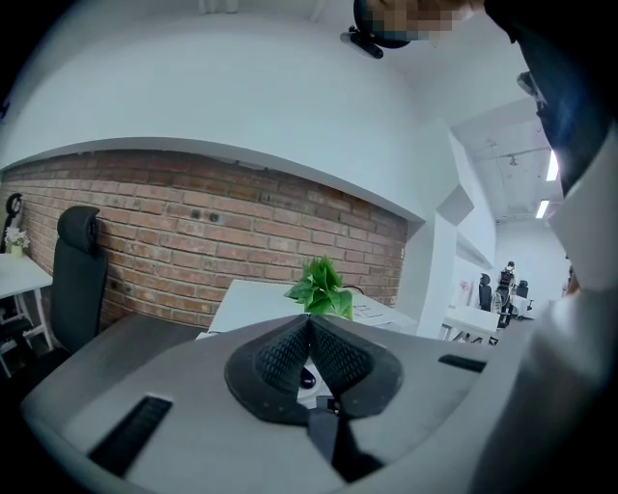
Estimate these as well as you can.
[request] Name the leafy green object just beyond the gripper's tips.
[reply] A plant
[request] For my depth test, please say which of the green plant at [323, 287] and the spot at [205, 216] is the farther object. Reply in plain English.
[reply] Between the green plant at [323, 287] and the spot at [205, 216], the object deeper in the scene is the spot at [205, 216].
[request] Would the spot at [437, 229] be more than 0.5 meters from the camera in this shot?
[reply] yes
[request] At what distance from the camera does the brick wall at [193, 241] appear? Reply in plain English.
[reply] The distance between the lens and the brick wall at [193, 241] is 0.454 meters.
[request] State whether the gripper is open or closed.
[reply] Nearly closed
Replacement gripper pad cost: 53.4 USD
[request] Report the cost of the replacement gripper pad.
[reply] 53.4 USD
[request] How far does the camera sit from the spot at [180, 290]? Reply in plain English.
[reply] From the look of it, the spot at [180, 290] is 0.432 meters from the camera.
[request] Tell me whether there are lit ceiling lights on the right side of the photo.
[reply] Yes, there are lit ceiling lights on the right.
